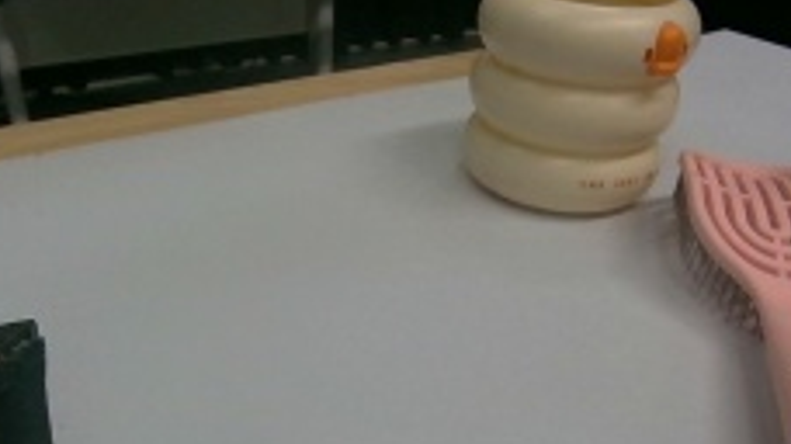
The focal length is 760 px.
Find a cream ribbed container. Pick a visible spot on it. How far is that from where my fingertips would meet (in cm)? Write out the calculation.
Where the fingertips would meet: pixel (414, 376), depth: about 11.4 cm
Cream ribbed container: pixel (588, 29), depth: about 32.3 cm
Forward = object depth - fingertip depth = 32.3 - 11.4 = 20.9 cm
Right of the fingertips: about 9.3 cm
Down from the fingertips: about -13.6 cm
Total distance = sqrt(forward^2 + right^2 + down^2) = sqrt(20.9^2 + 9.3^2 + (-13.6)^2) = 26.6 cm
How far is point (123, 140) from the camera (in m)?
0.43
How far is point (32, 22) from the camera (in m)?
1.61
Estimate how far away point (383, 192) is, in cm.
39.1
